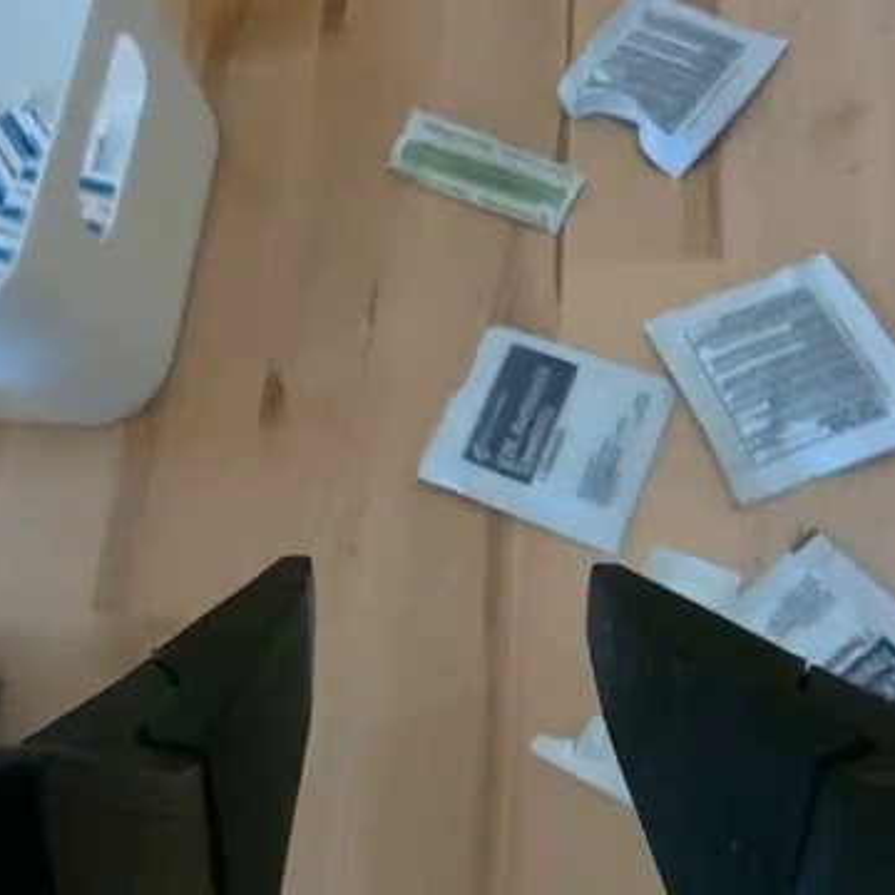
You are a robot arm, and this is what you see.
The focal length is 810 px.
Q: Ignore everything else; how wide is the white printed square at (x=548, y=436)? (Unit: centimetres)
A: 5.5
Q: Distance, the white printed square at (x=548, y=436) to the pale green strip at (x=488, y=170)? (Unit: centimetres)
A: 8.9
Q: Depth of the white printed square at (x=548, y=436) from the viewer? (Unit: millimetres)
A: 217
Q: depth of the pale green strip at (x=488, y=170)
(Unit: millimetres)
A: 248
